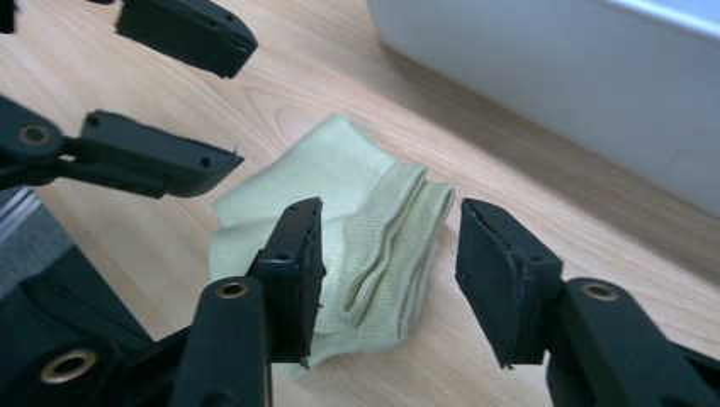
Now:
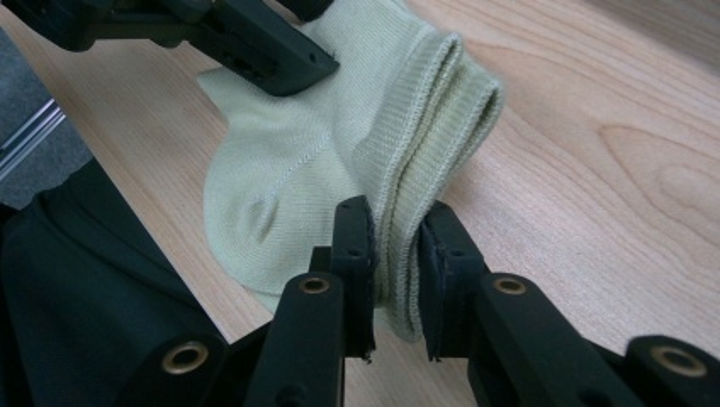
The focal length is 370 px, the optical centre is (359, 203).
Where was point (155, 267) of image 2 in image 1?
[127, 332]
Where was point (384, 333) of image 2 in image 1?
hidden
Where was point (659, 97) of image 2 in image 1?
[459, 172]
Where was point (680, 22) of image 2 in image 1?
[469, 124]
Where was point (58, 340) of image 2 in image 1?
out of view
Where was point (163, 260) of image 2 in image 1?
[134, 325]
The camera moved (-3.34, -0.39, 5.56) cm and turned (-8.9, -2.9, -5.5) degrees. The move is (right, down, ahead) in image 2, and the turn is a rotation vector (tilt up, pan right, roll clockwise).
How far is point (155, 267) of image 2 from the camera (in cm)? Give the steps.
Same point in image 1: (127, 332)
Lens distortion: small
Corrected for the turn = (127, 332) rotated by (8.9, 2.9, 5.5) degrees = (152, 248)
Disparity in y = 248 - 267 = -19 px
Pixels from centre = 248 - 203 = 45 px
Depth = (focal length · move down - pixels from centre · move ahead) / disparity = (370 · (-0.39) - 45 · 5.56) / (-19) = (-144.3 - 250.2) / (-19) = -394.5 / (-19) = 20.8 cm
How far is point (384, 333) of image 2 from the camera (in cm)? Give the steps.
Same point in image 1: hidden, so can't triangulate
Estimated depth ≈ 10.8 cm
